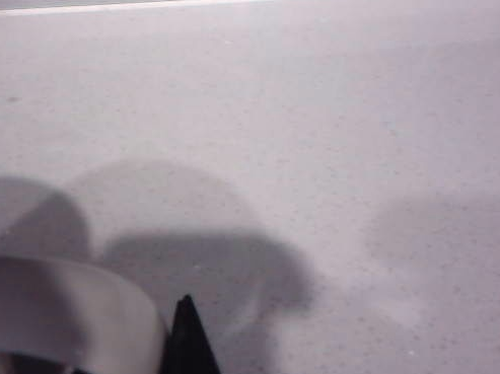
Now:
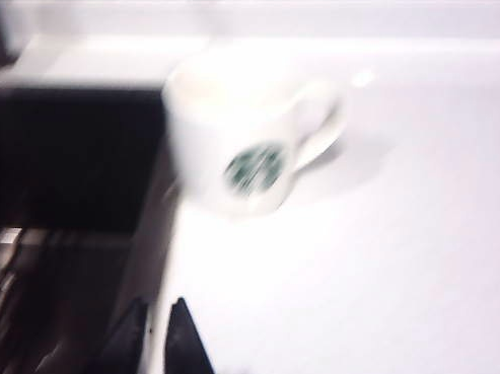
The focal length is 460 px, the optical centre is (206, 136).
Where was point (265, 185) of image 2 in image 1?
out of view
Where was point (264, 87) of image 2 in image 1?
out of view
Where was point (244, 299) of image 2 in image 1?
out of view
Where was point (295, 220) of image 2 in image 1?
out of view
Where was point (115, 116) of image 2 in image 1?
out of view
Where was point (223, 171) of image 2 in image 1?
out of view
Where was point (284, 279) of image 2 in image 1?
out of view
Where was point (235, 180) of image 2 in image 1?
out of view
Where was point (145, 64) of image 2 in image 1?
out of view
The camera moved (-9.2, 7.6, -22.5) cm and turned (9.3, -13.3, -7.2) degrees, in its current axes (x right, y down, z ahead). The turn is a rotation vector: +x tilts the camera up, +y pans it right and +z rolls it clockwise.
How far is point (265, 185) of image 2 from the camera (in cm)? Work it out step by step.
Match in image 1: out of view, so can't triangulate
Estimated depth ≈ 29.5 cm
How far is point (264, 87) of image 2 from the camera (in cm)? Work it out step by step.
Match in image 1: out of view, so can't triangulate
Estimated depth ≈ 31.7 cm
